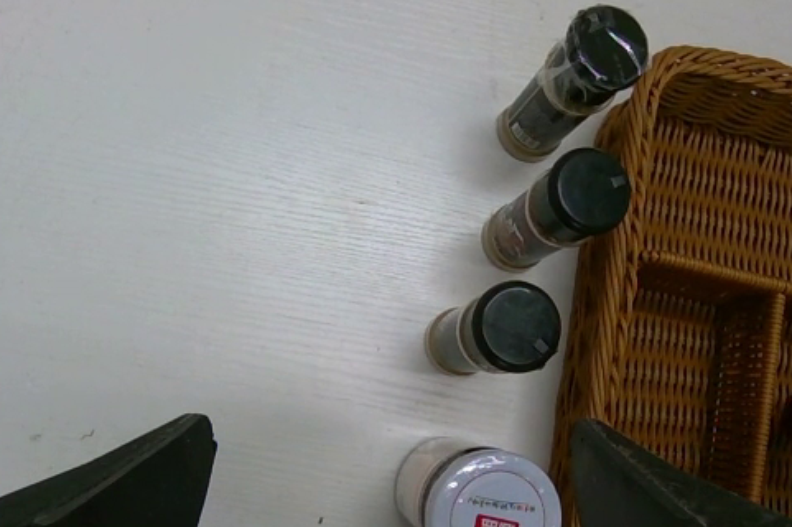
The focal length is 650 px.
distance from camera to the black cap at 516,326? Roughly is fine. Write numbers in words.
Two hundred eighty millimetres
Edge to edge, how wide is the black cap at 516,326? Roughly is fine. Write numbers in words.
Forty millimetres
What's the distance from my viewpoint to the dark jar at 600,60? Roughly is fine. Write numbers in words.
Two hundred ninety-three millimetres
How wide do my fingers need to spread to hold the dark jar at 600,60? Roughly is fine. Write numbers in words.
Thirty-seven millimetres
